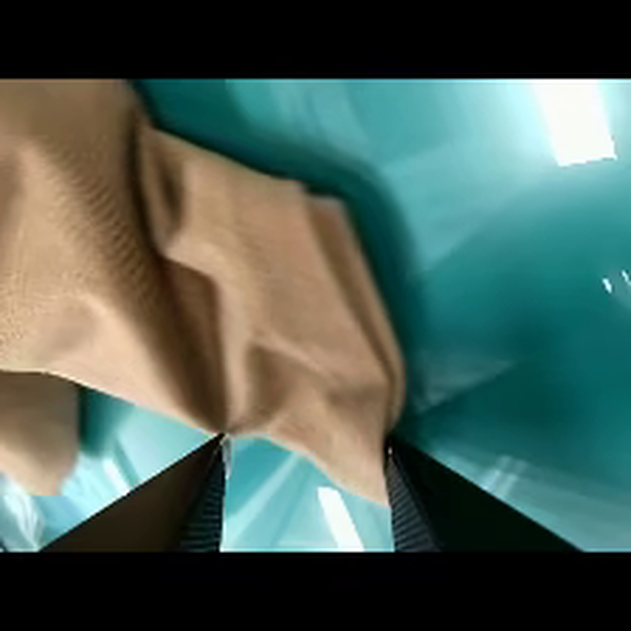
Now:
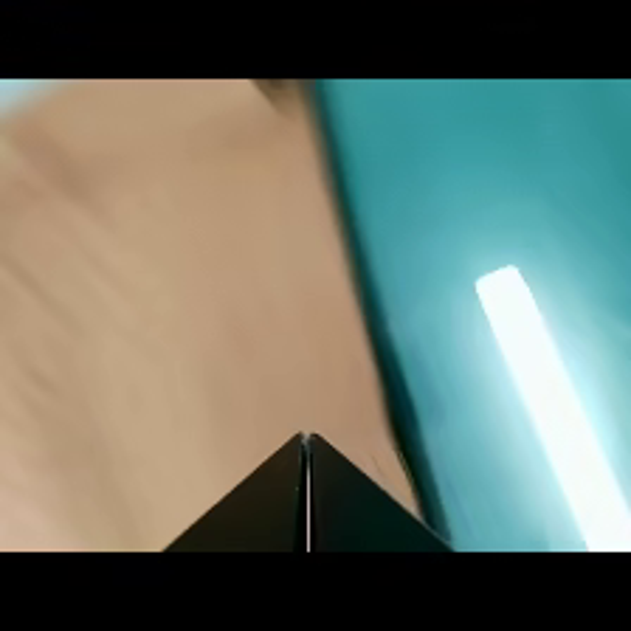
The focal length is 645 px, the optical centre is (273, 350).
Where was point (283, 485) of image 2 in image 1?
on the gripper
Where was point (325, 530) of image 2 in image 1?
on the gripper
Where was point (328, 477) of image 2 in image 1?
on the gripper
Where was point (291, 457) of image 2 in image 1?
on the gripper
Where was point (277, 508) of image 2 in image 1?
on the gripper
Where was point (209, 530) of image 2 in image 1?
on the gripper
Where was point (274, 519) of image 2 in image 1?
on the gripper
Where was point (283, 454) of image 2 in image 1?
on the gripper
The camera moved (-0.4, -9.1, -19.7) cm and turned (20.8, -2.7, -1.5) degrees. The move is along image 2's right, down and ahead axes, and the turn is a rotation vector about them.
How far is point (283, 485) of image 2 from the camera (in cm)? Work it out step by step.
Match in image 1: it moves with the camera, so can't triangulate
Depth by eye ≈ 13.1 cm
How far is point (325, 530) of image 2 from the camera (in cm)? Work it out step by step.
Match in image 1: it moves with the camera, so can't triangulate
Depth by eye ≈ 11.9 cm
